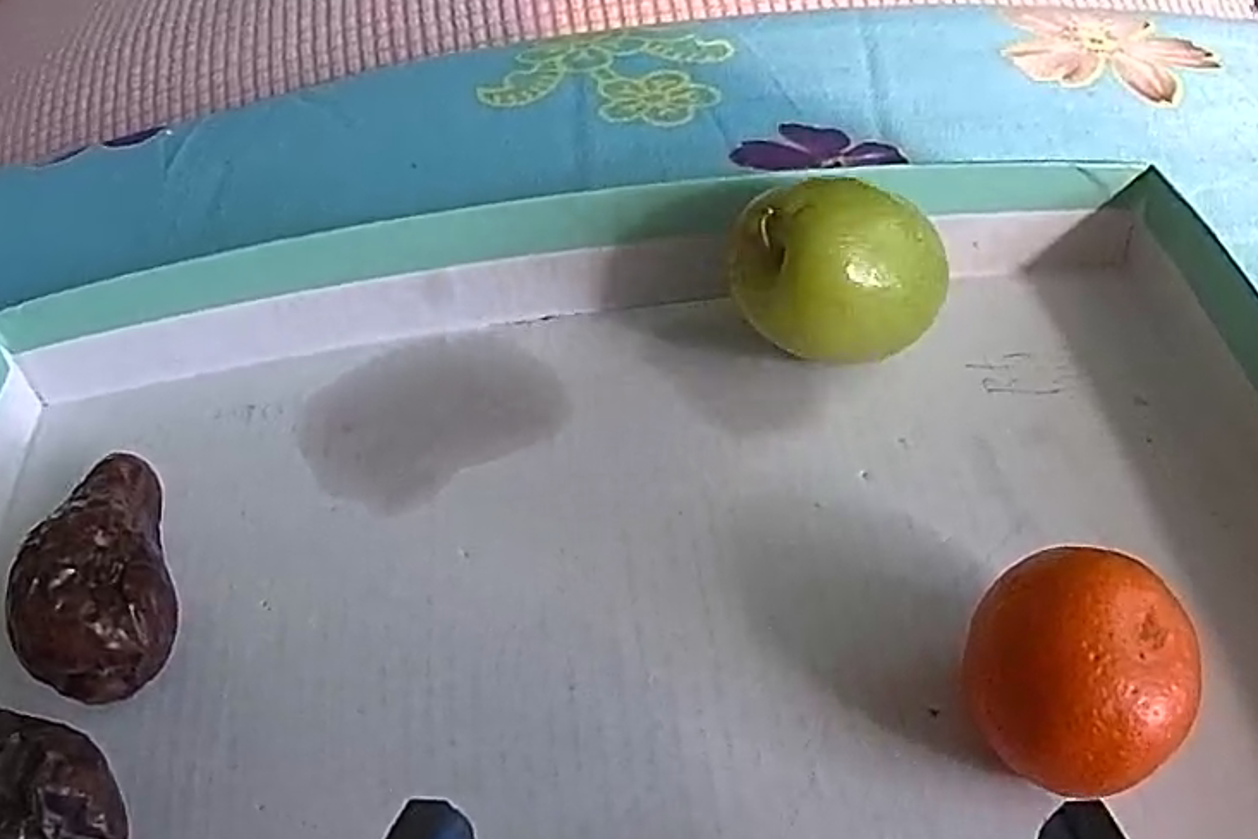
Is the green apple narrow enough for the robot's fingers, which open to 0.02 meters?
A. Yes B. No
B

To sit in the horizontal centre of the image, should the green apple move right or left?
A. left B. right
A

